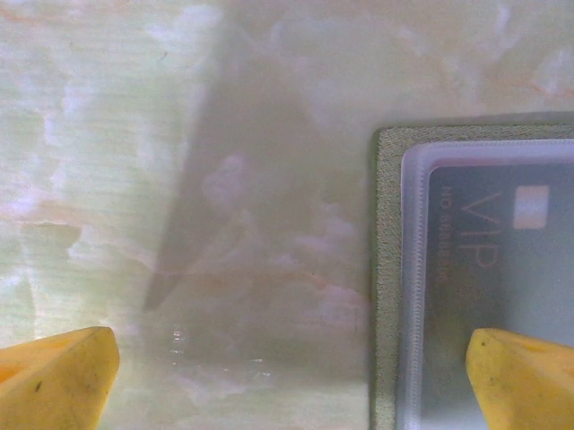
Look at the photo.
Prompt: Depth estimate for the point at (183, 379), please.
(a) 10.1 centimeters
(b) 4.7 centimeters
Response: a

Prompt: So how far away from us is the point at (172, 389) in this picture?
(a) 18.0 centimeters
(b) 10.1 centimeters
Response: b

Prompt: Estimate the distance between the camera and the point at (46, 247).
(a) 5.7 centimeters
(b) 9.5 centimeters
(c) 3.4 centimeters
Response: b

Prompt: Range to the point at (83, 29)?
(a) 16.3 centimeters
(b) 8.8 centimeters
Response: b

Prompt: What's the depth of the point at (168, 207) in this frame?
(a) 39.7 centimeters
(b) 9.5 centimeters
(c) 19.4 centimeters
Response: b

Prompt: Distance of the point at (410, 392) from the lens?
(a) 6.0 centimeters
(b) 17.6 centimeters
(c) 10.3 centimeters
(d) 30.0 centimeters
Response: c

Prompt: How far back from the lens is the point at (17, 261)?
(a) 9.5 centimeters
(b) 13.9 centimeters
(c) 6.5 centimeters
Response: a

